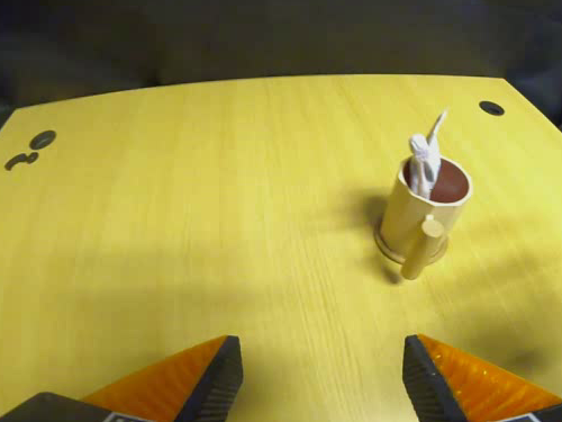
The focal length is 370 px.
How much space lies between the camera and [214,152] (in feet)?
1.671

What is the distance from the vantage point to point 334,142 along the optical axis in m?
0.527

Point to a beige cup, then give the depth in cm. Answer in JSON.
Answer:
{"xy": [408, 214], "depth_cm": 33.3}

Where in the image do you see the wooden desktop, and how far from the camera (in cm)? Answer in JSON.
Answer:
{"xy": [147, 244], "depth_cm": 40.2}

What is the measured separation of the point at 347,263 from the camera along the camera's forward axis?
0.383 metres

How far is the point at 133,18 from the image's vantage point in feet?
1.501

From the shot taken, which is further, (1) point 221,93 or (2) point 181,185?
(1) point 221,93

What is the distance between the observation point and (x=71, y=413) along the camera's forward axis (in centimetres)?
7.1

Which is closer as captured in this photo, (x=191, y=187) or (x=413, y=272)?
(x=413, y=272)

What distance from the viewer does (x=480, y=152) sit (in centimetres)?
51.5

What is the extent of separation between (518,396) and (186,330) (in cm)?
31.1

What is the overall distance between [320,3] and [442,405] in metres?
0.592

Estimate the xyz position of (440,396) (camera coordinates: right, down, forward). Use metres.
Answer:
(0.047, 0.068, 0.091)

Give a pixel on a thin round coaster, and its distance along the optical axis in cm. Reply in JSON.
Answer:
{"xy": [383, 252], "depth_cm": 38.9}

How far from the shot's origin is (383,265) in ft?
1.246

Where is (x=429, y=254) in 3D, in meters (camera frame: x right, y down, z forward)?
(0.137, 0.048, 0.312)

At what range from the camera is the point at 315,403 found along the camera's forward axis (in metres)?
0.284

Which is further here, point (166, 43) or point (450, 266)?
point (166, 43)

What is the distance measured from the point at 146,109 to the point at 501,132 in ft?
2.129

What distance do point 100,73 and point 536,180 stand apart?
0.781 m
